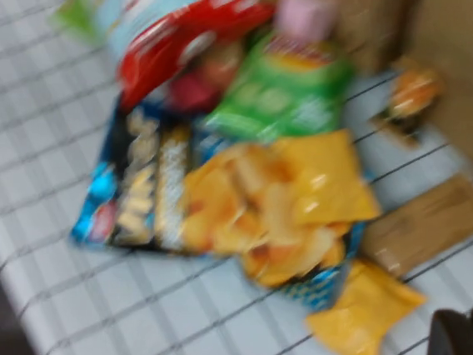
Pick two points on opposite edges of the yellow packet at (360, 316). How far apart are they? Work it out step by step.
Real span ≈ 8.0 cm
Opposite edges: (337, 353), (388, 274)
Span in pixels = √((388 − 337)² + (353 − 274)²) = 94 px
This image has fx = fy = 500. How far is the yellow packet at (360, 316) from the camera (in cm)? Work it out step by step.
Distance from the camera = focal length × real span / span in pixels = 500 × 8.0 / 94 = 42.6 cm
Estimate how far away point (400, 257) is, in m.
0.446
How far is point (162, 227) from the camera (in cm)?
42.3
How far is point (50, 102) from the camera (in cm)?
52.3
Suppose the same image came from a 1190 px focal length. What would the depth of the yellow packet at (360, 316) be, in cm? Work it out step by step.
Distance from the camera = focal length × real span / span in pixels = 1190 × 8.0 / 94 = 101.3 cm
